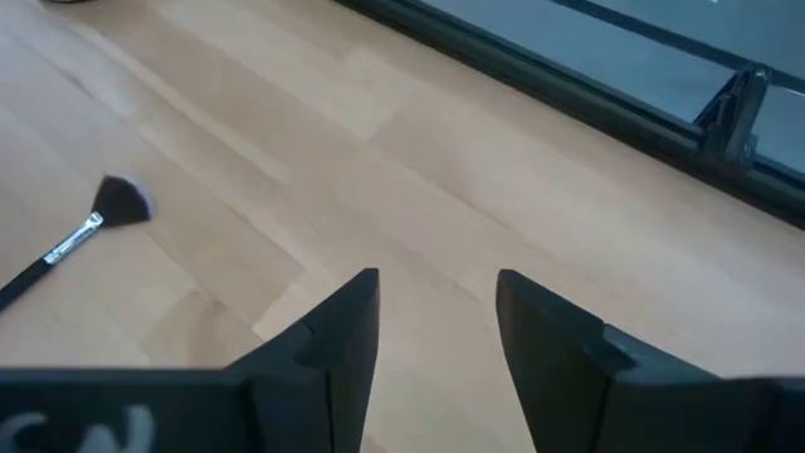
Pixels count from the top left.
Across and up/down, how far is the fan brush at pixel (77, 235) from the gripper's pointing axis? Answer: 0.224 m left / 0.043 m down
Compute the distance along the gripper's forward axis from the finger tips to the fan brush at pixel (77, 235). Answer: 0.153 m
